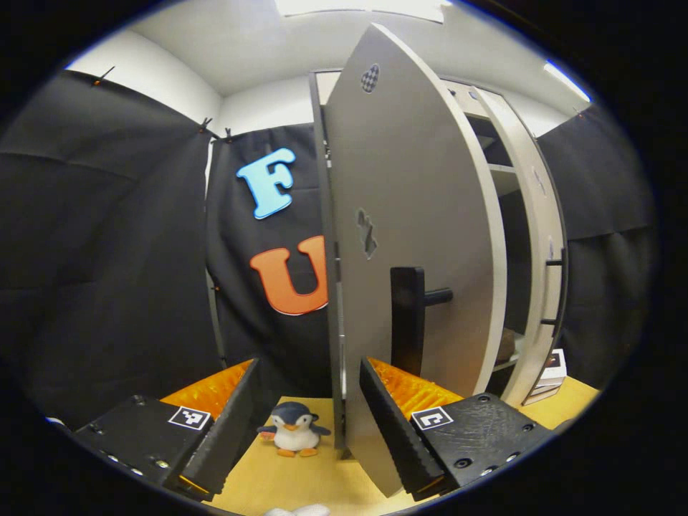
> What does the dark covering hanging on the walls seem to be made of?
Black fabric
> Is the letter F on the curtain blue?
Yes, it's blue.
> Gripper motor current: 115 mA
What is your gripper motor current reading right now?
115 mA
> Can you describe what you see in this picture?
Between your gripper's two fingers is a pale cabinet with its door open, standing on a wooden surface beside a plush penguin, with black curtains and large letters F and U behind.
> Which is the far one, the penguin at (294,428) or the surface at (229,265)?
surface at (229,265)
